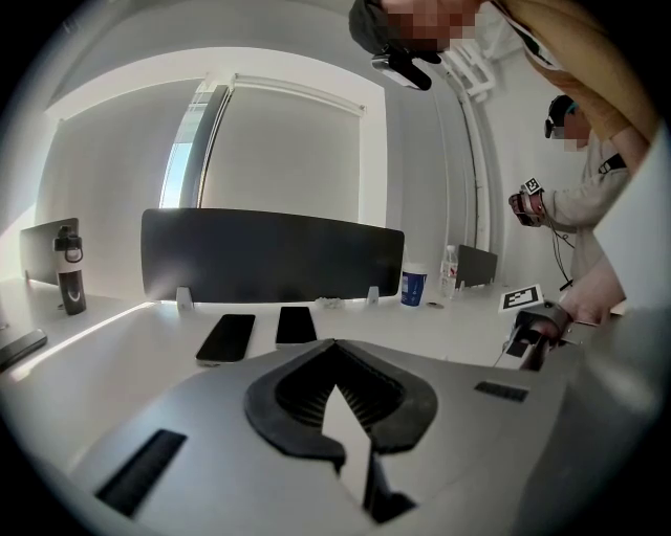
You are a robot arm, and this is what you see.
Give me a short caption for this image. Gripper view of a white desk with two people
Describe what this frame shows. A fisheye view over a gripper shows a white desk with a dark divider, phones, a cup and bottles, while two people wearing caps and head-mounted gear work with handheld devices on the right.
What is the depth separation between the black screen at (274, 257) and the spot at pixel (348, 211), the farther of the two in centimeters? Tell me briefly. Something like 35.1 cm.
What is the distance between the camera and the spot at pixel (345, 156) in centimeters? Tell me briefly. Looks like 69.2 cm.
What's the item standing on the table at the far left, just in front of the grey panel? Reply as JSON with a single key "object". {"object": "drink bottle"}
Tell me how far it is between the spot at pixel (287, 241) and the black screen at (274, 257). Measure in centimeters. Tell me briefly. Approximately 5.3 cm.
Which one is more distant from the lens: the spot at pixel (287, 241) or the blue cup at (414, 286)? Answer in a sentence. The blue cup at (414, 286) sits farther back.
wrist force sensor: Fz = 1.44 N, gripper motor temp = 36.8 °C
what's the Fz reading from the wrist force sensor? The wrist force sensor reads 1.44 N on Fz.
